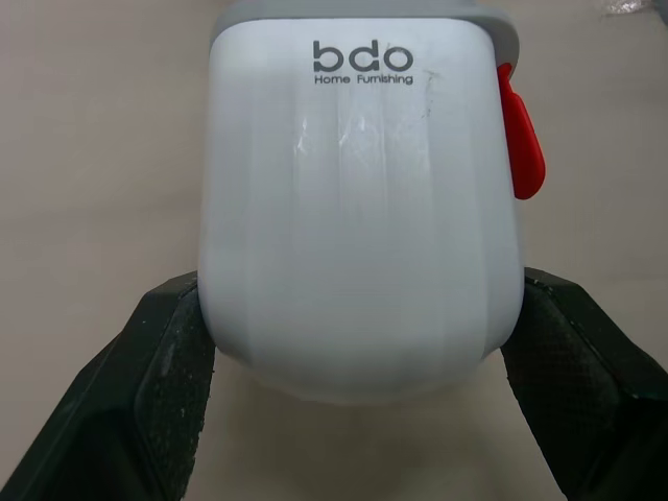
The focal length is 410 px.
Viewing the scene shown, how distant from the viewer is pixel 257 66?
0.260ft

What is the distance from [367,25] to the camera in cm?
8.2

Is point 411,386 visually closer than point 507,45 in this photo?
Yes

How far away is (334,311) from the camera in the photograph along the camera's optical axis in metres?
0.068

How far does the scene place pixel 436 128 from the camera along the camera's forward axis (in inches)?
3.02

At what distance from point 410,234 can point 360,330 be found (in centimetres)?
1.9

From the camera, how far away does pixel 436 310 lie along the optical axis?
68 millimetres

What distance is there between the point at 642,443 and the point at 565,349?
0.053 feet

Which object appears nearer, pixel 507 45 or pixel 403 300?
pixel 403 300

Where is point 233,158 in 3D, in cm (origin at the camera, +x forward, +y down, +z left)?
(7.6, -1.7, 1.9)

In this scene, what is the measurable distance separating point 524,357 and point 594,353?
0.021 meters

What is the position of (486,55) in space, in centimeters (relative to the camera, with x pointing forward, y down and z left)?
(8.5, -4.1, -3.2)

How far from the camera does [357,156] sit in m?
0.074

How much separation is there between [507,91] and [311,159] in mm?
52

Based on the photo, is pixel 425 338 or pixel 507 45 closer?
pixel 425 338

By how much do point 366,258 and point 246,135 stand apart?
3.2 centimetres

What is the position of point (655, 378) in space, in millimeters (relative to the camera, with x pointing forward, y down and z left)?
(57, 18, -46)

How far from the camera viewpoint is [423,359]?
68mm

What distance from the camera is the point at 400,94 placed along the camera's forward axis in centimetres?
7.8

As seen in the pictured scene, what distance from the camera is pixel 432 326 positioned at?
0.222ft

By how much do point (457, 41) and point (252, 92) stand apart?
0.043 m
